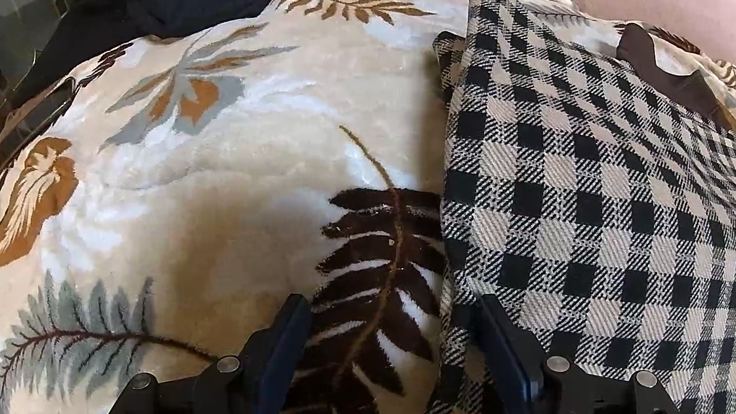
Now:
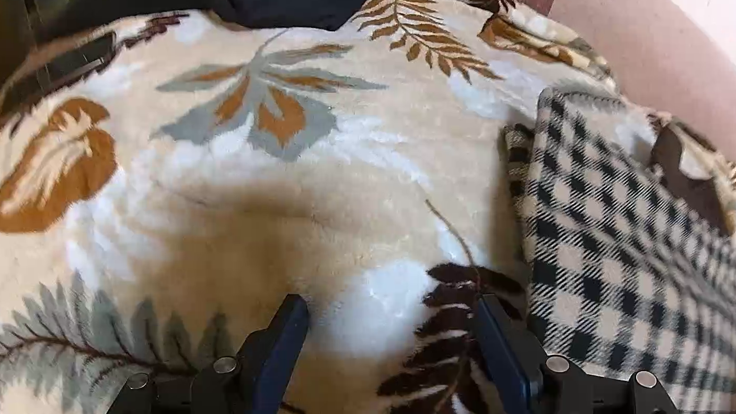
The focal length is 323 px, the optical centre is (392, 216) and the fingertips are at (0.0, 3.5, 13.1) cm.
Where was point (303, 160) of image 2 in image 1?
[210, 127]
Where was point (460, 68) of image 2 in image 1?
[380, 13]
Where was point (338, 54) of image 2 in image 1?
[254, 33]
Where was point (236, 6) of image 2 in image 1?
[162, 21]
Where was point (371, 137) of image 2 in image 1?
[275, 90]
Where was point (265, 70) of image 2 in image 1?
[188, 67]
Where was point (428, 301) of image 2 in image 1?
[332, 232]
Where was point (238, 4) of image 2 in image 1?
[163, 19]
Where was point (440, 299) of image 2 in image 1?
[349, 228]
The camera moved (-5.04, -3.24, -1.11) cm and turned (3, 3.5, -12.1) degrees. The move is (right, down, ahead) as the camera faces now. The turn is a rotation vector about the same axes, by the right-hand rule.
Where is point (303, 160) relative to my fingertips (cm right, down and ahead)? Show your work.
Same point in image 1: (210, 127)
Lens distortion: too large to triangulate
Depth by eye: about 16.0 cm
Right of the camera: about -4.6 cm
Down from the camera: about -2.9 cm
Offset = (right, down, depth) - fingertips = (-4.6, -2.9, 16.0) - (0.0, 3.5, 13.1) = (-4.6, -6.4, 2.9) cm
Would the fingertips close on that exact spot? no
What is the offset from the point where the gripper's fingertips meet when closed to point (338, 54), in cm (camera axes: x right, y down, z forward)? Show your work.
Same point in image 1: (254, 33)
Lens distortion: too large to triangulate
Depth by eye: about 22.5 cm
Right of the camera: about -4.2 cm
Down from the camera: about -12.5 cm
Offset = (right, down, depth) - fingertips = (-4.2, -12.5, 22.5) - (0.0, 3.5, 13.1) = (-4.2, -16.0, 9.4) cm
Would the fingertips close on that exact spot? no
